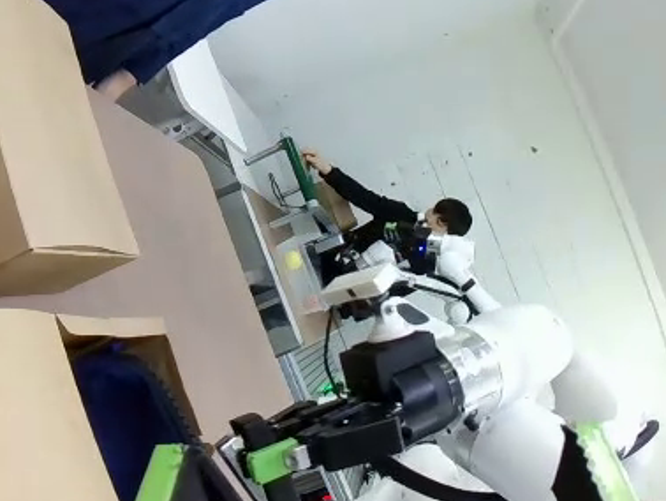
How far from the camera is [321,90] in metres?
3.579

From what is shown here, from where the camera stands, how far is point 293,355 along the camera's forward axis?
2125 millimetres

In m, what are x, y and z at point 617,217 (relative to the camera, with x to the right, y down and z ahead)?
(1.637, -0.201, 3.438)

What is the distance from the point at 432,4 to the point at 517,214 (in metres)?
1.239

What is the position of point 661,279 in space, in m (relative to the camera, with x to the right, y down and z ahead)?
(1.860, 0.149, 3.294)

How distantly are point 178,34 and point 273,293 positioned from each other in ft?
4.820

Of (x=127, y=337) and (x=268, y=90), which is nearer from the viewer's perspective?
(x=127, y=337)

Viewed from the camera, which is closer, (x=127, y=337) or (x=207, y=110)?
(x=127, y=337)

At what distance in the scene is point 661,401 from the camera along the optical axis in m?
3.312

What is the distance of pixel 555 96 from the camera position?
3.523m

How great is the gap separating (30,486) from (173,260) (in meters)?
0.616

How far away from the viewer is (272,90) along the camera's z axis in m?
3.488

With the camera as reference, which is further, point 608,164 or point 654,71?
point 608,164

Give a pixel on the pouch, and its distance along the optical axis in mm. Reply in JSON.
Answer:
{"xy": [129, 415], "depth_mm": 462}

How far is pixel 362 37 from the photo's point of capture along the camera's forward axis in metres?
3.230

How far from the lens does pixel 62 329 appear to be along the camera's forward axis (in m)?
0.401

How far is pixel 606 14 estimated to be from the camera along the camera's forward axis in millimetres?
2916

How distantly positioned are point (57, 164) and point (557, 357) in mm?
480
